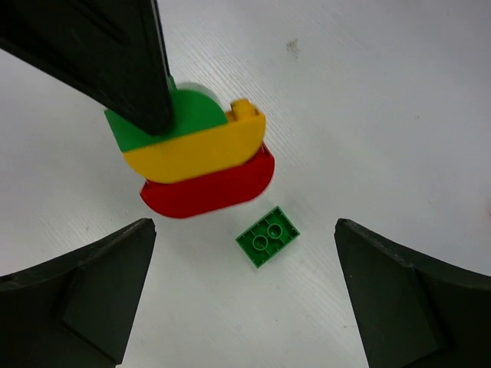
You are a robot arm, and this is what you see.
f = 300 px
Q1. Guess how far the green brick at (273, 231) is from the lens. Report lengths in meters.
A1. ~0.268 meters

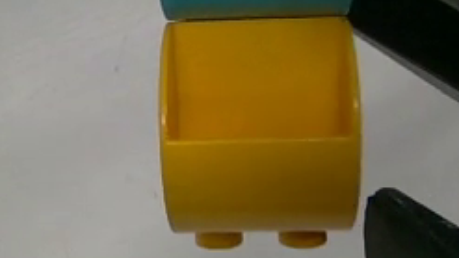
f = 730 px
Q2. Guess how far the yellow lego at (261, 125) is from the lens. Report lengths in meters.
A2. ~0.121 meters

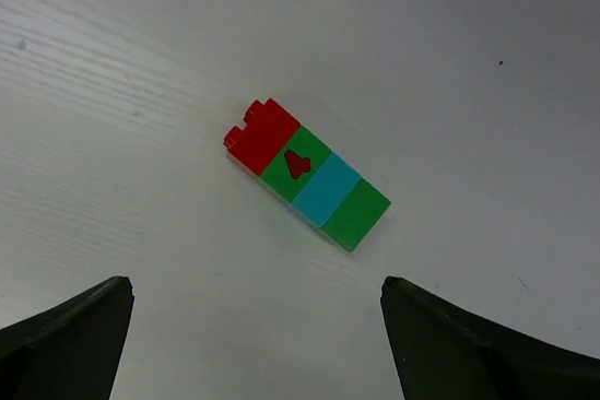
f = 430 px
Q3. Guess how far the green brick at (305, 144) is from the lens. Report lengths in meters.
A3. ~0.200 meters

